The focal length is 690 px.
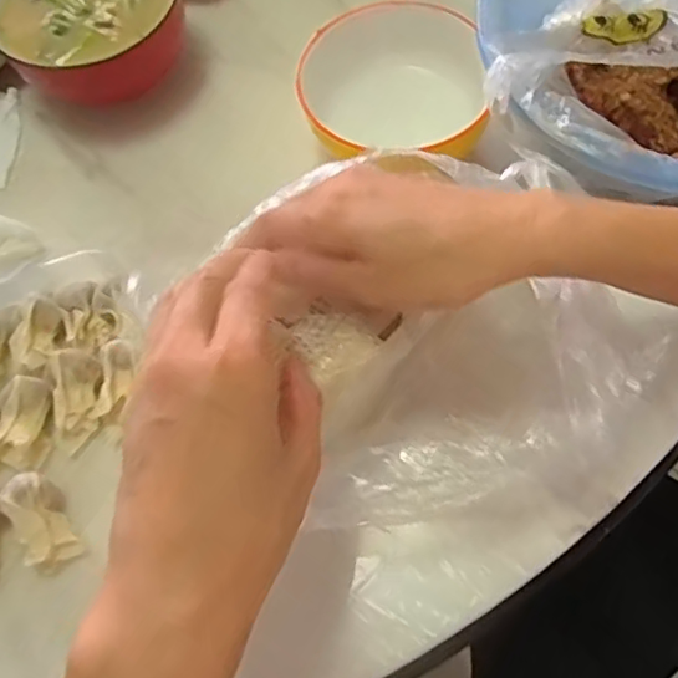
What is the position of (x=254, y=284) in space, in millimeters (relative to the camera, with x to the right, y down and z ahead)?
(-34, -23, 281)

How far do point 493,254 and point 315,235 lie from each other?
0.256 ft

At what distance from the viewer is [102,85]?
48.4cm

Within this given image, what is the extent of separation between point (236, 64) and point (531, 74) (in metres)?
0.238

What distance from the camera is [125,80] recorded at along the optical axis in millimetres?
490

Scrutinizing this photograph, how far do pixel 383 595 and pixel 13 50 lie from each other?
0.395 meters

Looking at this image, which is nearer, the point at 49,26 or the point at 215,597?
the point at 215,597

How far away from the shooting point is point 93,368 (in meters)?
0.399

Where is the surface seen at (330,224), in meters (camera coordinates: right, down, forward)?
(-0.004, -0.050, 0.296)

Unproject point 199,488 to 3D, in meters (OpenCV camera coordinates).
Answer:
(-0.045, 0.048, 0.237)

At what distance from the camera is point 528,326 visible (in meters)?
0.382

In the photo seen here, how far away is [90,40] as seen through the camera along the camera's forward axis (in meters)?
0.443

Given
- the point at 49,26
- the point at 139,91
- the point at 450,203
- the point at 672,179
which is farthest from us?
the point at 139,91

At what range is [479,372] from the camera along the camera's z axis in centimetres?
38.9

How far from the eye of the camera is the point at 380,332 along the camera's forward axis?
0.337 meters

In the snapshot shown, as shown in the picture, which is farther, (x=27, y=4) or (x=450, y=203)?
(x=27, y=4)

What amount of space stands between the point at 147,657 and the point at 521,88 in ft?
1.055

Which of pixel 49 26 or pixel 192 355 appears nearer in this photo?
pixel 192 355

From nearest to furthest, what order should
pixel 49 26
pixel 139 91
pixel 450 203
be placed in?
pixel 450 203 → pixel 49 26 → pixel 139 91

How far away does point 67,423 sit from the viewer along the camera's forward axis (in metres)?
0.390

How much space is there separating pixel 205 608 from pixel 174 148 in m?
0.340

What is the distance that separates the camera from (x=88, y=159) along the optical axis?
1.579 feet

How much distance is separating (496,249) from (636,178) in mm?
124
